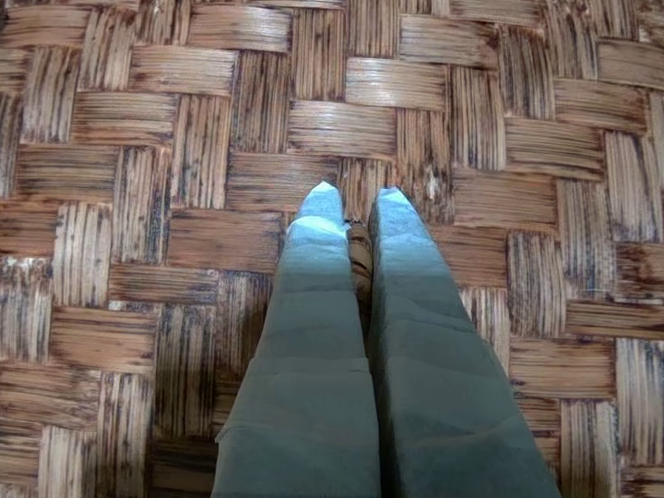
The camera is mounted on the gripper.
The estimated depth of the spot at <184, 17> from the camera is 154 mm.
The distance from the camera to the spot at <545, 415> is 145 mm.
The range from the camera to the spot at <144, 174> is 147 mm.
